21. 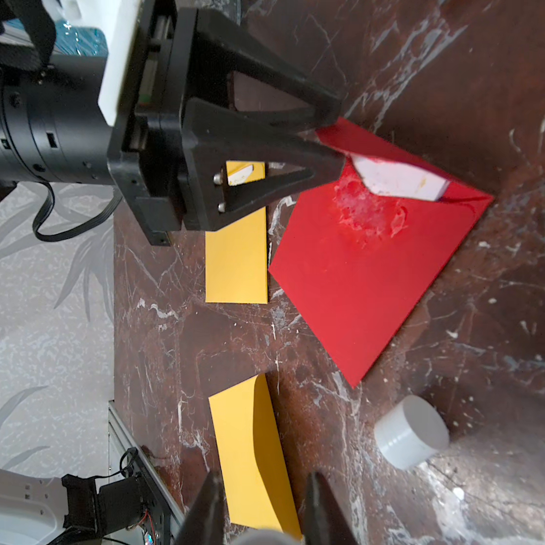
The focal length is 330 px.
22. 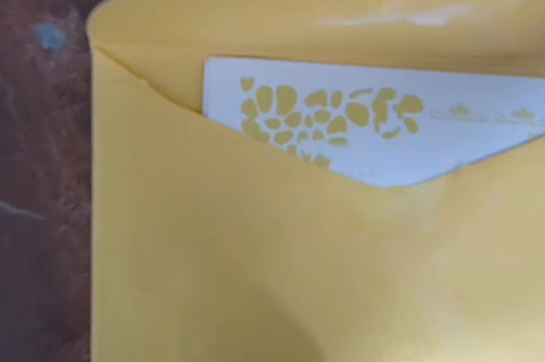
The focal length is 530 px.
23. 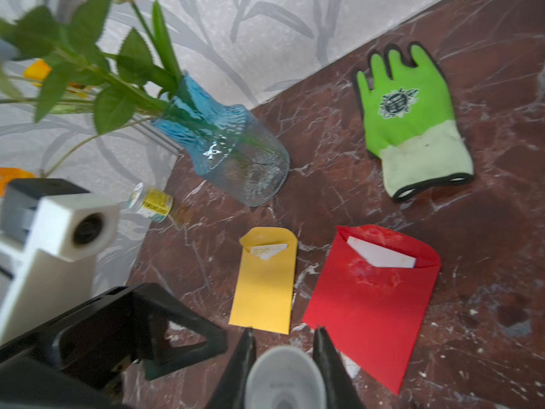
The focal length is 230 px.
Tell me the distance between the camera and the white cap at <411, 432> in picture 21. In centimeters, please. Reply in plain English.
Roughly 14.0 cm.
